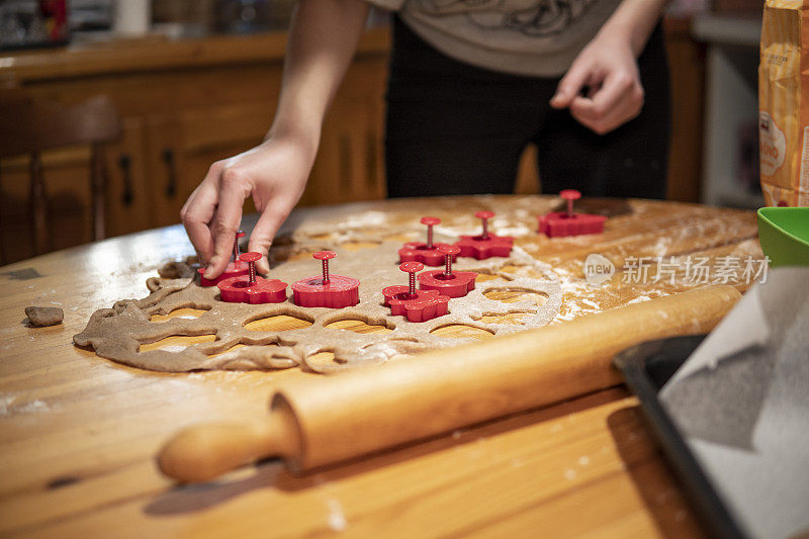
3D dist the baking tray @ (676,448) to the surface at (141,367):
39.8 centimetres
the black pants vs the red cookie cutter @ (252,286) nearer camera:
the red cookie cutter
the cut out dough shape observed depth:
89.8 centimetres
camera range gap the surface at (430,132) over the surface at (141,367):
48.1 centimetres
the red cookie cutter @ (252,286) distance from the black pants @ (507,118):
47.3 centimetres
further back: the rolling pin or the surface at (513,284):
the surface at (513,284)
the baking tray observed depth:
69.5 centimetres
